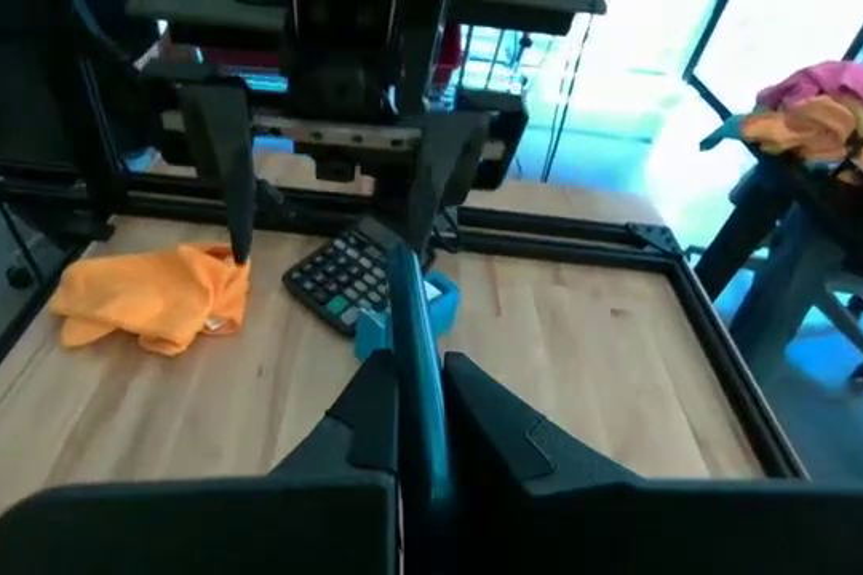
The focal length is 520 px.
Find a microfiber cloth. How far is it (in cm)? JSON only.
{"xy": [168, 294], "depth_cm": 51.9}
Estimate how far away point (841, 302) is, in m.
1.77
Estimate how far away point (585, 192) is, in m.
0.80
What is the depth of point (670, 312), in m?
0.63
